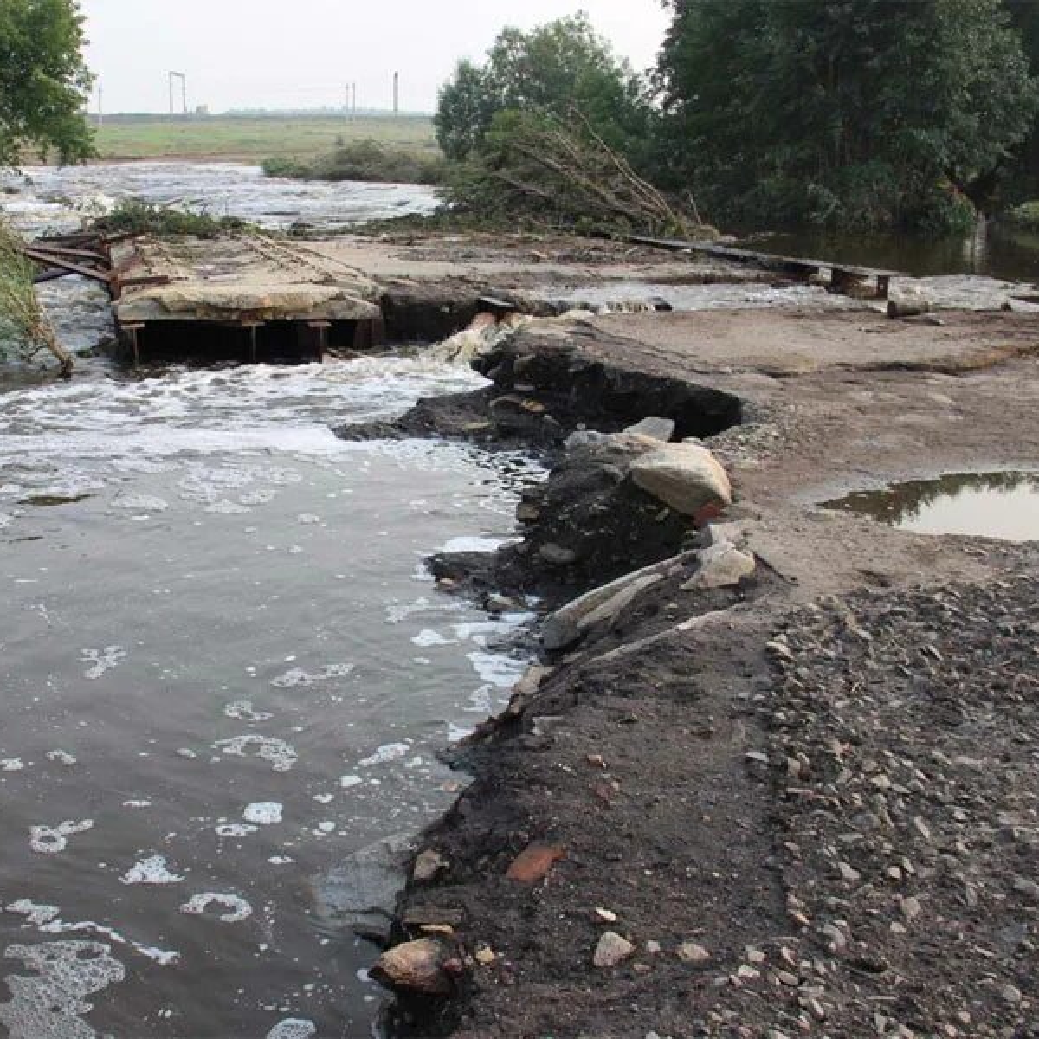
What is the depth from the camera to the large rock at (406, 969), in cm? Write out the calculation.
Edges: (371, 971), (451, 971)
Real size across the view ≈ 19.9 cm
Apparent size = 451 - 371 = 80 px
Focal length ≈ 1270 px
Depth = focal length * real size / apparent size = 1270 * 19.9 / 80 = 315.9 cm
